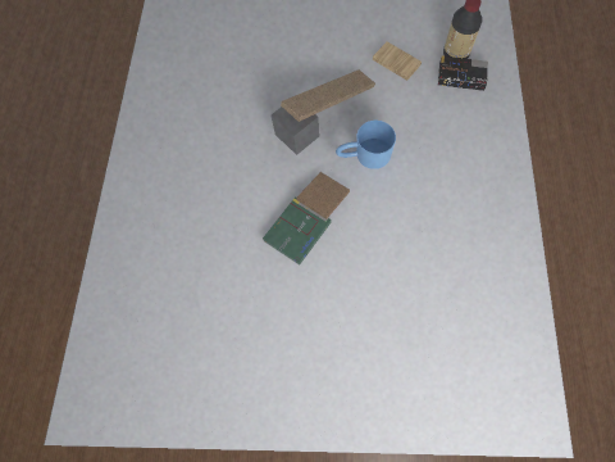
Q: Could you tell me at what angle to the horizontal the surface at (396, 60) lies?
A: 1°.
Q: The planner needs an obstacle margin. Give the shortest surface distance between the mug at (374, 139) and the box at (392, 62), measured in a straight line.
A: 6.3 inches.
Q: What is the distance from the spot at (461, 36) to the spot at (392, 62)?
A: 5.9 inches.
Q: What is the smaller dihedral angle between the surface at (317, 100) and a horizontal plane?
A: 23°.
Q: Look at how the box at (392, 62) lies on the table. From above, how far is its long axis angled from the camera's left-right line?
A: 39°.
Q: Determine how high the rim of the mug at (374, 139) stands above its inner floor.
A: 2.3 inches.
